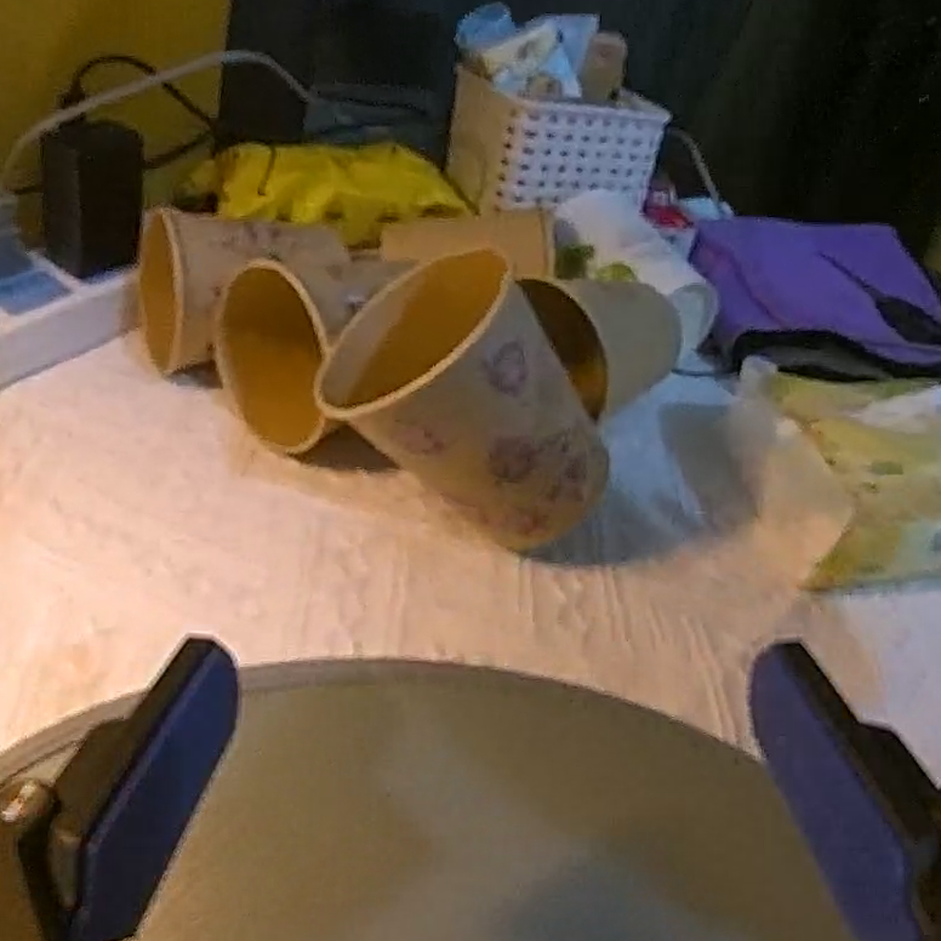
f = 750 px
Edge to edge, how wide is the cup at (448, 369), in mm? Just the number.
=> 58
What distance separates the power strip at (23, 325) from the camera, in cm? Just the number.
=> 27.4
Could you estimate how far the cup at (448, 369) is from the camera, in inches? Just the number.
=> 7.7
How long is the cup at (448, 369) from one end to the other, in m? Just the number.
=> 0.101
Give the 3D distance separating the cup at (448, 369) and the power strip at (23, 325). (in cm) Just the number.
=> 20.9
